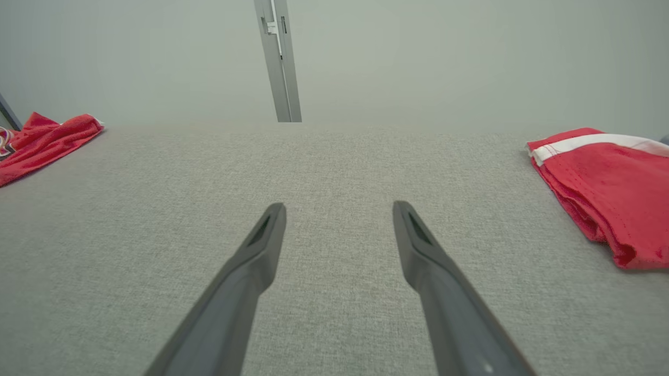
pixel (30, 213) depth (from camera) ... 27.9 cm
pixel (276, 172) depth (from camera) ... 30.6 cm
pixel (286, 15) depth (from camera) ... 61.6 cm
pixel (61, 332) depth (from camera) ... 17.6 cm
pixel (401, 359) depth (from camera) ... 15.5 cm
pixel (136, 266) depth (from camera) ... 21.4 cm
